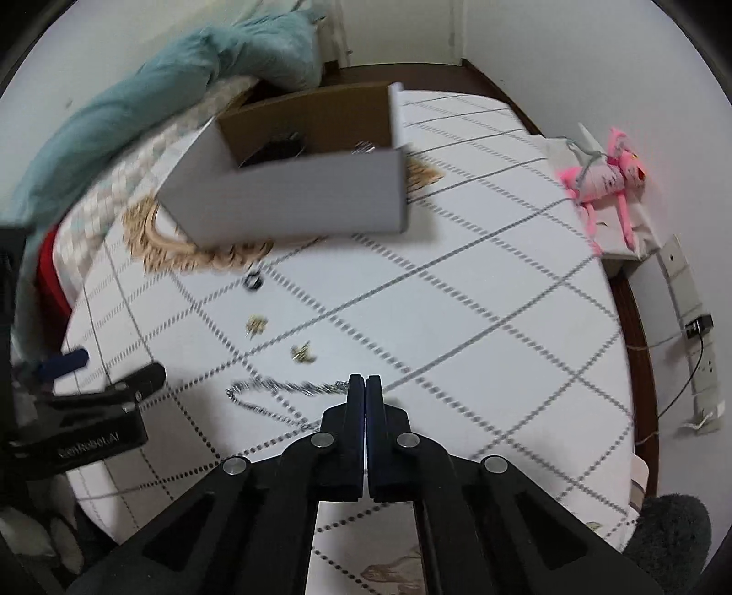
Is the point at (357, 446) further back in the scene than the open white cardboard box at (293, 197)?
no
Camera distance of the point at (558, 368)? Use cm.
I'd say 13.9 centimeters.
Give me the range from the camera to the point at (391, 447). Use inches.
It's about 2.8 inches away.
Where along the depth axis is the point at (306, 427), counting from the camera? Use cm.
About 14.3 centimeters from the camera.
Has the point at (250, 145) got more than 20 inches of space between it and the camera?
no
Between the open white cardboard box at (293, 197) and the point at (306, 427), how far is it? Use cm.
The distance is about 13.7 centimeters.
